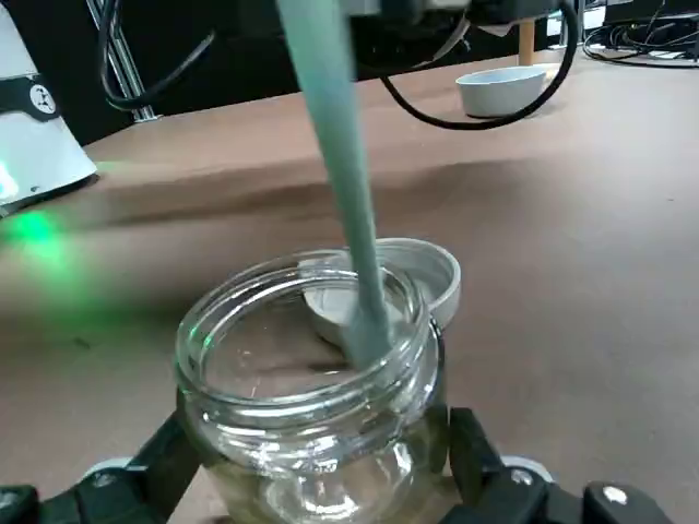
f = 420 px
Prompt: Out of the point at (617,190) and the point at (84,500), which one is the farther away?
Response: point at (617,190)

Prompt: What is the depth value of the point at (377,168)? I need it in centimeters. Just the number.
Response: 45.7

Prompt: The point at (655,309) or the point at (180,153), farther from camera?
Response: point at (180,153)

